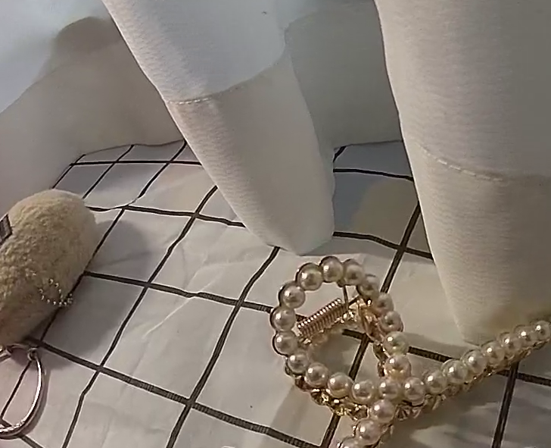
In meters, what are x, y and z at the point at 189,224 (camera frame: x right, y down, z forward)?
(-0.038, -0.001, 0.206)

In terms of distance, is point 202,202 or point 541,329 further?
point 202,202

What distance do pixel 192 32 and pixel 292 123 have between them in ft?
0.147

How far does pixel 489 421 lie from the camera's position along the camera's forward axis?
0.111m

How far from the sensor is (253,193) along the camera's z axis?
0.162 meters

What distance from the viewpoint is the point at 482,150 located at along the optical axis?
0.266 feet

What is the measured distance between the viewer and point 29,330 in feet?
0.594

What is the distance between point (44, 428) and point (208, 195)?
4.84 inches

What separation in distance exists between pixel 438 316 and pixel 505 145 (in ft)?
0.254

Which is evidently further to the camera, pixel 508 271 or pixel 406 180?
pixel 406 180

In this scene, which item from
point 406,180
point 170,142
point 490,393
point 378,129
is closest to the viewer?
point 490,393

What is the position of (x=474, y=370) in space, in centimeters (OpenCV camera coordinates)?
(4.7, 3.4, 9.9)

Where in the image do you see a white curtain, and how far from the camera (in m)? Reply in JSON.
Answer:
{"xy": [498, 136], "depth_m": 0.077}

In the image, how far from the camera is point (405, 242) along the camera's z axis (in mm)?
165

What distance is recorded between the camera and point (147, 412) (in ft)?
0.475

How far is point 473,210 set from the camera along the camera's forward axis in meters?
0.092

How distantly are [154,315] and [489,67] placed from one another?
0.146m

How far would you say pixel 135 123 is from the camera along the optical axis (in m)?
0.276

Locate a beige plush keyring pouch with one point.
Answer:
(25,273)
